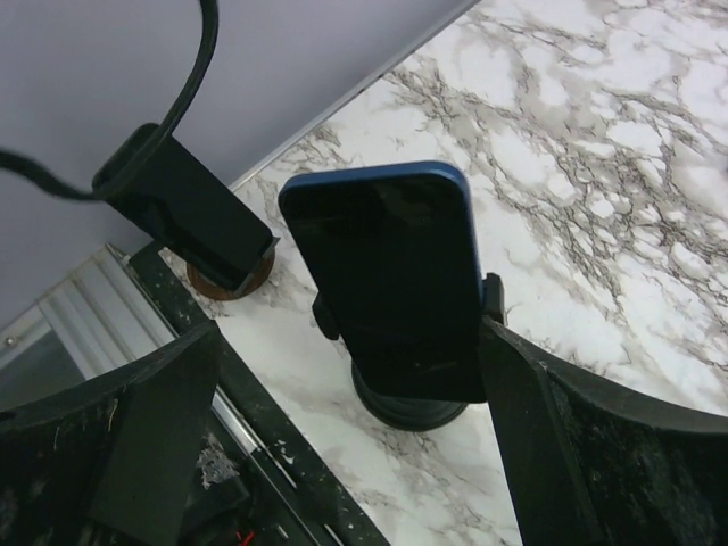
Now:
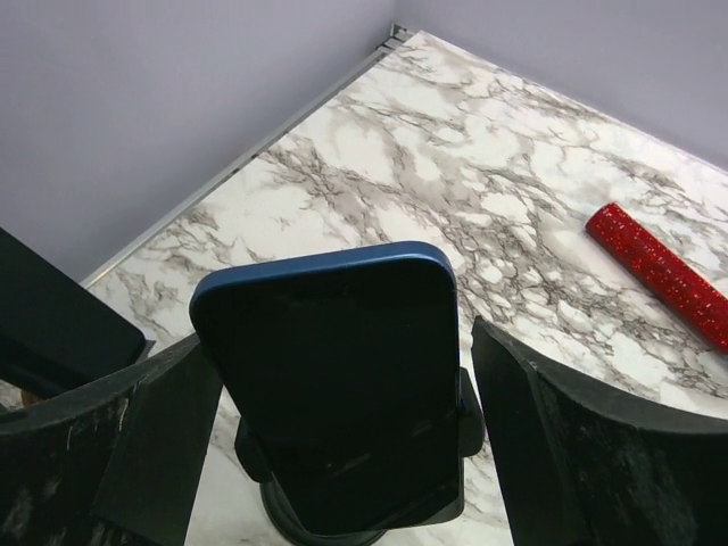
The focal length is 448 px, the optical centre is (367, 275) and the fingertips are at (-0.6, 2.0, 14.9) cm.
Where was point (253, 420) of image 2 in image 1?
[326, 295]
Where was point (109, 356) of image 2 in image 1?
[246, 247]
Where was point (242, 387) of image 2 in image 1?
[318, 272]
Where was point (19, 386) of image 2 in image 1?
[187, 260]
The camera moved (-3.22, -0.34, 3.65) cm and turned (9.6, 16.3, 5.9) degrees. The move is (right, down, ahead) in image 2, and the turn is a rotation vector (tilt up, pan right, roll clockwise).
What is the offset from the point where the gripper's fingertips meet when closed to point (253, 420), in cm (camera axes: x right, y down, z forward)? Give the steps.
In image 1: (326, 295)
Lens distortion: small
With the camera's turn undone = (326, 295) rotated by (-9.6, -16.3, -5.9) degrees = (194, 388)
Shift in x = 194 − 253 = -59 px
Pixels from centre = 194 − 367 = -173 px
Depth = (focal length × move right − pixels from centre × move ahead) ÷ shift = (448 × (-3.22) − (-173) × 3.65) ÷ (-59) = (-1442.56 − (-631.45)) ÷ (-59) = -811.11 ÷ (-59) = 13.7 cm
Right of the camera = (x − centre x) × depth ÷ focal length = (253 − 367) × 13.7 ÷ 448 = -3.5 cm
Down from the camera = (y − centre y) × depth ÷ focal length = (420 − 275) × 13.7 ÷ 448 = 4.4 cm
Offset = (right, down, depth) − fingertips = (-3.5, 4.4, 13.7) − (-0.6, 2.0, 14.9) = (-2.9, 2.4, -1.2) cm
Would closing now pinch that exact spot? maybe
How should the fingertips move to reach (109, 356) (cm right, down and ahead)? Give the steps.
In image 1: (246, 247)
Lens distortion: small, but the point shifts too little to triangulate reliably
Estimated depth ≈ 31.9 cm
Right of the camera = (x − centre x) × depth ÷ focal length = (109 − 367) × 31.9 ÷ 448 = -18.4 cm
Down from the camera = (y − centre y) × depth ÷ focal length = (356 − 275) × 31.9 ÷ 448 = 5.8 cm
Offset = (right, down, depth) − fingertips = (-18.4, 5.8, 31.9) − (-0.6, 2.0, 14.9) = (-17.8, 3.8, 17.0) cm
Would closing now pinch that exact spot? no
